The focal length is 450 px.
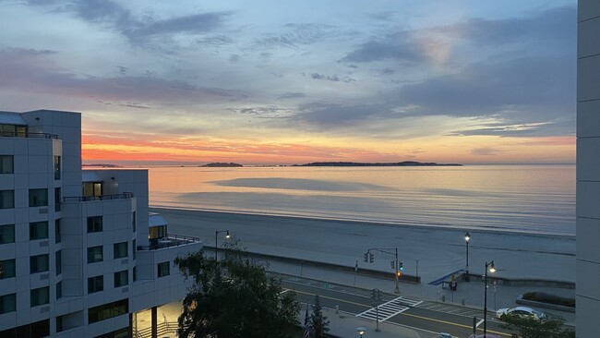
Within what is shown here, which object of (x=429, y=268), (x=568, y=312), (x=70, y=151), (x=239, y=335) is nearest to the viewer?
(x=239, y=335)

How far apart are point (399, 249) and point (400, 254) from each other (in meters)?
4.07

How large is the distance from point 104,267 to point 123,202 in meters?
4.55

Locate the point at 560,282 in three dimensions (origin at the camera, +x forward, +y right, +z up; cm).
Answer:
(4641, 2707, -1174)

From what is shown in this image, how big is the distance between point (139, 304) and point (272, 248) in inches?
1738

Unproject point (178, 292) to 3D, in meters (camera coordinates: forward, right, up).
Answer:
(36.09, -9.80, -9.95)

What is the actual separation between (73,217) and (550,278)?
52.0m

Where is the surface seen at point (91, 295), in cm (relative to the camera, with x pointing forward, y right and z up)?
(3005, -1399, -847)

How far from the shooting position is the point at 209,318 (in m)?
20.4

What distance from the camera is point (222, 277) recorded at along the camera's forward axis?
21.7 m

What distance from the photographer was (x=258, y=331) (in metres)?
19.6

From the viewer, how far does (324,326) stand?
32719 millimetres

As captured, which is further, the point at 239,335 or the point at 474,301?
the point at 474,301

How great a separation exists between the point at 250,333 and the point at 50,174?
17.4 metres

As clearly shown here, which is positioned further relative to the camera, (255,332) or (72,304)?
(72,304)

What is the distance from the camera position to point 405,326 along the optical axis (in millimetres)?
35375

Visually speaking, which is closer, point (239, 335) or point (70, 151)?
point (239, 335)

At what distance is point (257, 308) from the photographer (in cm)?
1998

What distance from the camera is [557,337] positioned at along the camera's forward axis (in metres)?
24.7

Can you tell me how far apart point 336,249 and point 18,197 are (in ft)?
181

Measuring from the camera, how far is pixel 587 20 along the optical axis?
32.1 ft

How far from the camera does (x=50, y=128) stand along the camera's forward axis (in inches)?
1204

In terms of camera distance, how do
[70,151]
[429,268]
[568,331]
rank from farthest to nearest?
1. [429,268]
2. [70,151]
3. [568,331]
